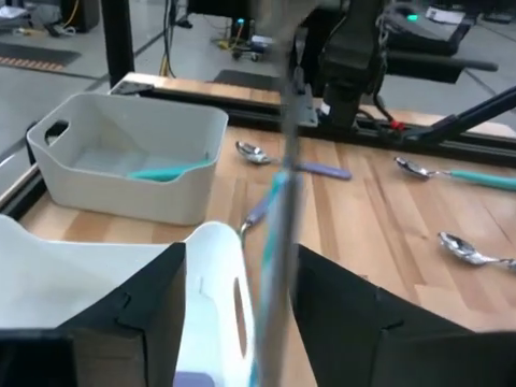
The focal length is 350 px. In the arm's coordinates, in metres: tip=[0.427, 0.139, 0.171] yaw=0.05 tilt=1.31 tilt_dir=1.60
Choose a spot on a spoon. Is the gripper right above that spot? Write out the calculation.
Spoon: pixel (464, 252)
Going straight down, the gripper lands: below the picture
Error right in the picture ≈ 0.270 m
Error up in the picture ≈ 0.184 m
Picture right, in the arm's axes = (cos(yaw), sin(yaw)) = (cos(0.05), sin(0.05)) = (0.999, 0.050)
Picture up, in the arm's axes = (-sin(yaw), cos(yaw)) = (-0.050, 0.999)
Move = error right × picture right + error up × picture up = 0.270 × (0.999, 0.050) + 0.184 × (-0.050, 0.999) = (0.261, 0.197) m
Goal = tip + move = (0.427, 0.139) + (0.261, 0.197) = (0.688, 0.336) m
Length of the move = √(0.261² + 0.197²) = 0.327 m
Lined up (within 0.02 m)? 0.327 ≥ 0.02, so no
